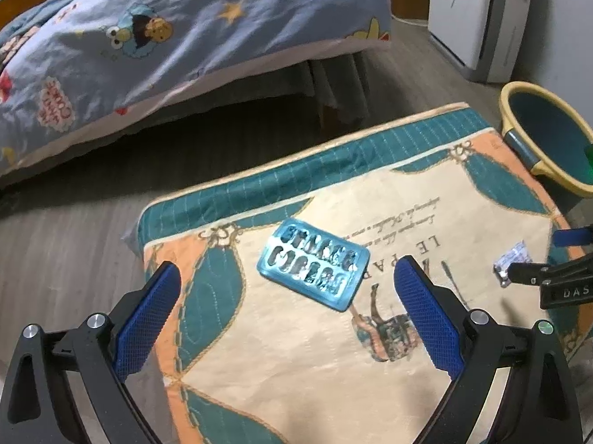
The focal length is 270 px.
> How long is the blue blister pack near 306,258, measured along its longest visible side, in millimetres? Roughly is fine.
100 mm.
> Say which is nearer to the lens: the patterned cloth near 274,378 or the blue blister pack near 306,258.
The patterned cloth.
